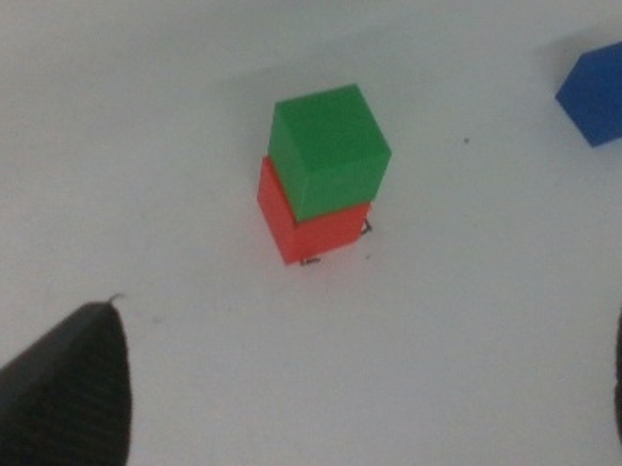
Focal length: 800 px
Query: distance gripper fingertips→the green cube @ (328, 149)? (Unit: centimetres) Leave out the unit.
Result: 29.7
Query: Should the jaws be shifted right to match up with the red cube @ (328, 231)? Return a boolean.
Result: False
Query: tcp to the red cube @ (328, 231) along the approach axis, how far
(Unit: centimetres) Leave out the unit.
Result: 32.0
